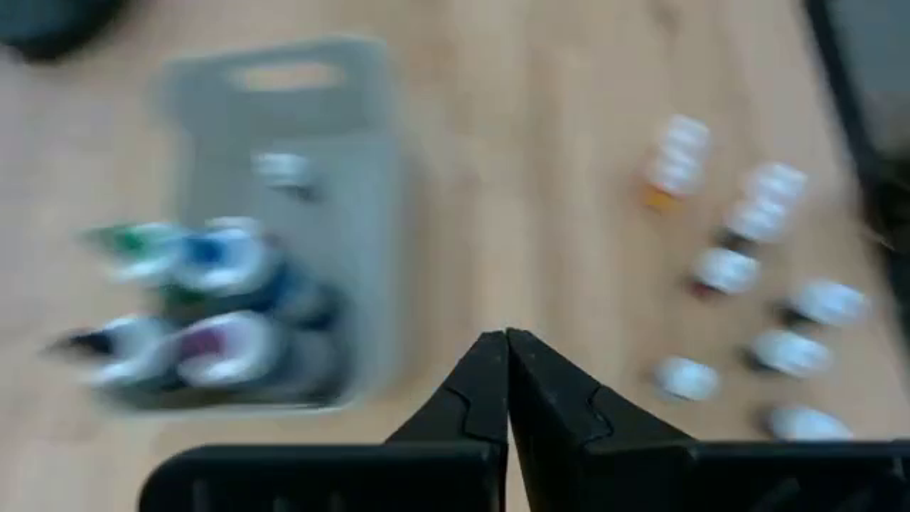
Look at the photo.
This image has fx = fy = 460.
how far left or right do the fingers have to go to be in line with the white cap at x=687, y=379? Right 0.11 m.
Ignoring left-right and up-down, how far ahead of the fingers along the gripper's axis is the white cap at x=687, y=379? 0.11 m.
